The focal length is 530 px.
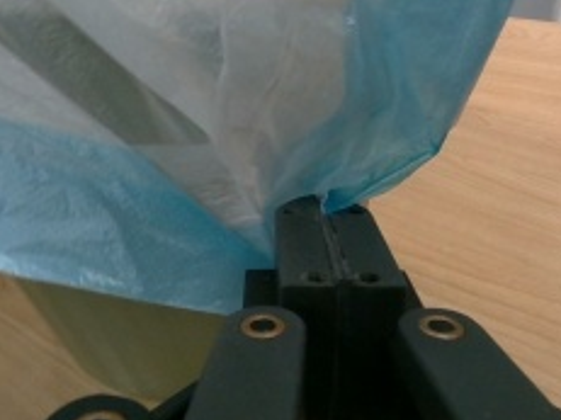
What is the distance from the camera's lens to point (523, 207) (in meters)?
0.306

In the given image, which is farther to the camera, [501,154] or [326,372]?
[501,154]

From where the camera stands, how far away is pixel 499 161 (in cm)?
34.3

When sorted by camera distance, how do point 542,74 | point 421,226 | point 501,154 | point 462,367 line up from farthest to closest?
point 542,74 → point 501,154 → point 421,226 → point 462,367

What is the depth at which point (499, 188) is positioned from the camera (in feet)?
1.053

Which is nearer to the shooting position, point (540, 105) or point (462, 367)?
point (462, 367)

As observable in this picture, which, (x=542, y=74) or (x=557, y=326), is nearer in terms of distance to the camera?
(x=557, y=326)

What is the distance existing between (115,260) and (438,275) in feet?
0.568

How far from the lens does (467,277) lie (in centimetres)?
26.9

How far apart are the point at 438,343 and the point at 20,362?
0.238m

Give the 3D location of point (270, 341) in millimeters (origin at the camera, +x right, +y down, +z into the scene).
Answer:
(-1, 18, 72)

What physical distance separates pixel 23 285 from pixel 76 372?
7.4cm

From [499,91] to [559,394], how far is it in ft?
0.879

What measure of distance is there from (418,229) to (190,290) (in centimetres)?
17.6

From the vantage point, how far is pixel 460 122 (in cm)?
38.4

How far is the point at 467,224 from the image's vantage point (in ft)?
0.983

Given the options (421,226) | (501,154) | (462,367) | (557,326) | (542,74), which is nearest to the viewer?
(462,367)

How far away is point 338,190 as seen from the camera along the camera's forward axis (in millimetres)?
154

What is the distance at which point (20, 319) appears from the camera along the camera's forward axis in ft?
0.899

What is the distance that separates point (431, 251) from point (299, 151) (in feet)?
0.535

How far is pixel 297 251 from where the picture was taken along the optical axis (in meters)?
0.098

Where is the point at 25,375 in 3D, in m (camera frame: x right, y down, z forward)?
(-0.120, 0.078, 0.246)

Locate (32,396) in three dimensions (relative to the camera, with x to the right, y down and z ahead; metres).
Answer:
(-0.112, 0.085, 0.236)
